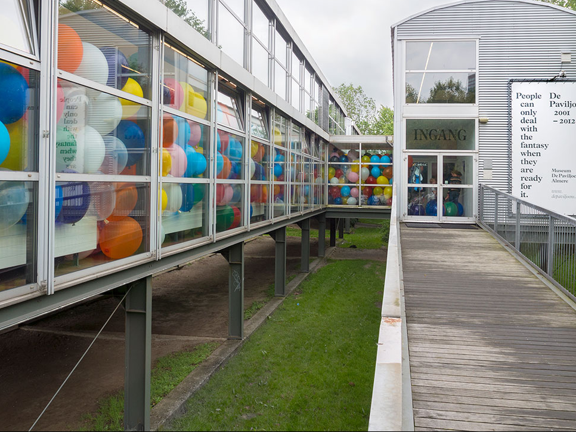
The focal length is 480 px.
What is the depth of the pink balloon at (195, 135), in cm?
732.8
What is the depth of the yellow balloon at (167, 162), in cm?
633.6
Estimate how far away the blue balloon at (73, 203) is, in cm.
449.6
